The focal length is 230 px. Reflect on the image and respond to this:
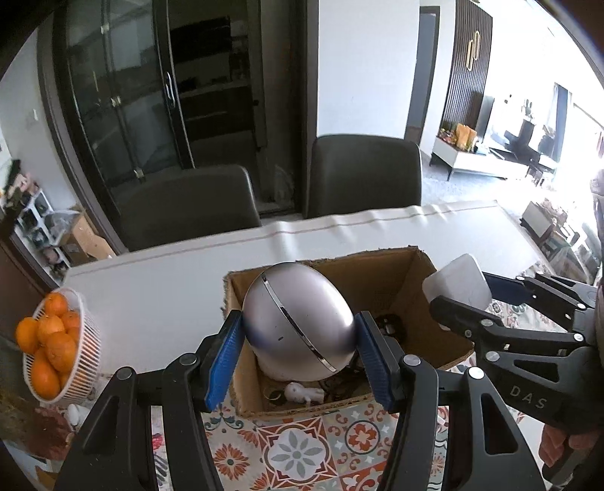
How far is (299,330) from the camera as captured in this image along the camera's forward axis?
9.9cm

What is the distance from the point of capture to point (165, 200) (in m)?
0.474

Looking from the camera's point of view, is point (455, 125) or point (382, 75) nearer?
point (382, 75)

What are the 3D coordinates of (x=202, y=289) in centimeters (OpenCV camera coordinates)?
(-18.0, 6.0, 40.1)

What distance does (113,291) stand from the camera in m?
0.390

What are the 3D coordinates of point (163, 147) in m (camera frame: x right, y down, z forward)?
(-0.792, -0.638, 1.077)

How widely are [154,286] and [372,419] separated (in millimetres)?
454

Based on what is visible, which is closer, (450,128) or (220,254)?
(220,254)

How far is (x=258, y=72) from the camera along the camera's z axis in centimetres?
101.3

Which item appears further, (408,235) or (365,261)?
(408,235)

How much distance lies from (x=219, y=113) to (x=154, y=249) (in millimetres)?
2750

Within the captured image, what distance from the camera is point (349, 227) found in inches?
19.83

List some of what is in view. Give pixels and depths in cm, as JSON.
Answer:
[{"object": "open cardboard box", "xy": [411, 280], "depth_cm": 28.6}, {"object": "adapter", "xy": [456, 283], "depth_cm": 12.7}, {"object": "patterned tablecloth", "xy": [294, 450], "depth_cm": 23.1}]

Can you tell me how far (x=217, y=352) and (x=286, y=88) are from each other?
4.745ft

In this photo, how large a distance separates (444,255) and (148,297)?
0.633 m

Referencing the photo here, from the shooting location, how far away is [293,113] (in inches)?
48.60

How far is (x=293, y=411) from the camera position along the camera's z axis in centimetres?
15.2

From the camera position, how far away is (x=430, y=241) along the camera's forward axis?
0.478 metres
